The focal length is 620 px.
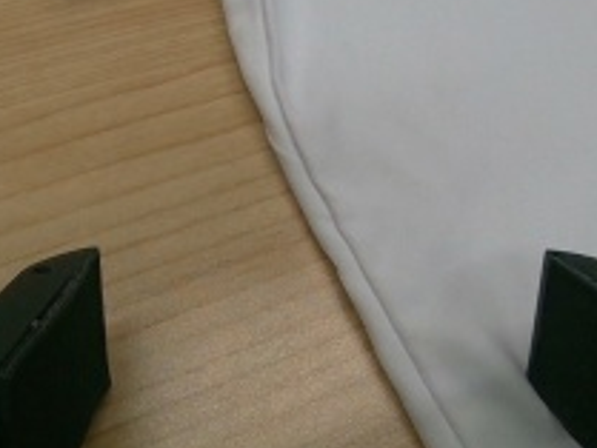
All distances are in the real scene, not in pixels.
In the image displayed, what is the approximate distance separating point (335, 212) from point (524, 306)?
0.040 metres

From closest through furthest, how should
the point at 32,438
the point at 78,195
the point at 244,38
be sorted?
the point at 32,438
the point at 78,195
the point at 244,38

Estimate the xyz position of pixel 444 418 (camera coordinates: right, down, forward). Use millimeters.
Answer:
(25, 33, 105)

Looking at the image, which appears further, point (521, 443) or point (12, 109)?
point (12, 109)

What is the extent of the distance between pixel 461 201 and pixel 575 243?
0.023 m

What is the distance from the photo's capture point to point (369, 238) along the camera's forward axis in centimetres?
12.2

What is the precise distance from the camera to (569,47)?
0.153 m

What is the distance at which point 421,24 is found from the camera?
155 mm

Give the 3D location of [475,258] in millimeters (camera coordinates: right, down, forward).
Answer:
(34, 7, 121)

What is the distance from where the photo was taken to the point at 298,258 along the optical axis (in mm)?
119

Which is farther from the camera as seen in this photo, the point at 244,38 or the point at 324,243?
the point at 244,38

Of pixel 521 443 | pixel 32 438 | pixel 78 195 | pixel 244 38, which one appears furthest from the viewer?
pixel 244 38

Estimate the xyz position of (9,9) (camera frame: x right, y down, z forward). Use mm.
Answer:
(-71, -53, 151)

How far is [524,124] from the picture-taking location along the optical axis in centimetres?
14.0

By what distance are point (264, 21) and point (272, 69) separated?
1.7 centimetres

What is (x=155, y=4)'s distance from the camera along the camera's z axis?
155 mm

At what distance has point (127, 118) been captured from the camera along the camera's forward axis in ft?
0.443

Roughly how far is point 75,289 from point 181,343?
1.34 inches

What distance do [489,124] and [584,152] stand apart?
2.1 centimetres

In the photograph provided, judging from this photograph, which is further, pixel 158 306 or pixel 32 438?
pixel 158 306

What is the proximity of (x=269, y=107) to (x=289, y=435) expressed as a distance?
0.071 meters

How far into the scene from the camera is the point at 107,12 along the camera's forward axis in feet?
0.499

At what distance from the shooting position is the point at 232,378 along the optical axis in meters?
0.106
